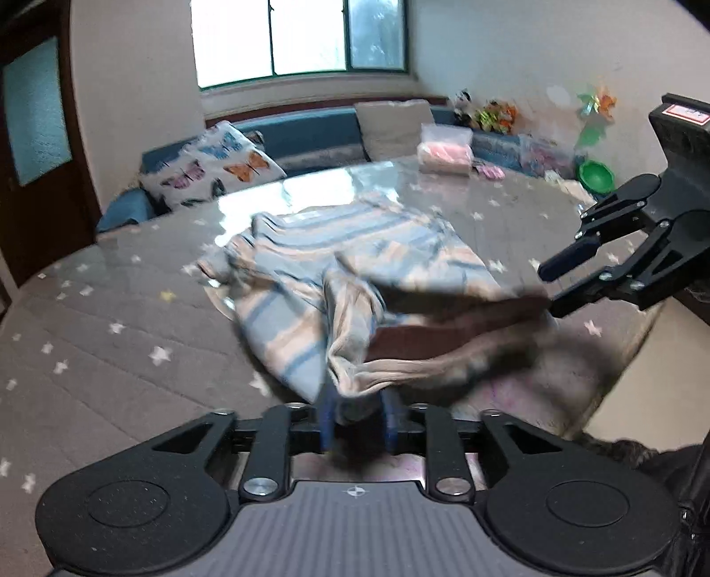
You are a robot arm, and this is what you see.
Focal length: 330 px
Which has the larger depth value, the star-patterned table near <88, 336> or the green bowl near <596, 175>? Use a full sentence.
In this photo, of the star-patterned table near <88, 336> and the green bowl near <596, 175>, the more distant one is the green bowl.
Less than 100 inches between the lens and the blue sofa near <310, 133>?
yes
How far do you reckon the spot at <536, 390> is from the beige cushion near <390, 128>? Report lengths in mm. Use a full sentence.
The distance separating the spot at <536, 390> and the beige cushion near <390, 128> is roughly 2068 millimeters.
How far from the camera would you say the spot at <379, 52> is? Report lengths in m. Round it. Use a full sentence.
Relative to the camera, the spot at <379, 52> sits at a depth of 2.31 meters.
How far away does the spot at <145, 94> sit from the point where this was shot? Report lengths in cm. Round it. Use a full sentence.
The camera is separated from the spot at <145, 94> by 109 centimeters.
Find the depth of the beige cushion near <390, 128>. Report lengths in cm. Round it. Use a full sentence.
From where the picture was taken, the beige cushion near <390, 128> is about 189 centimeters away.
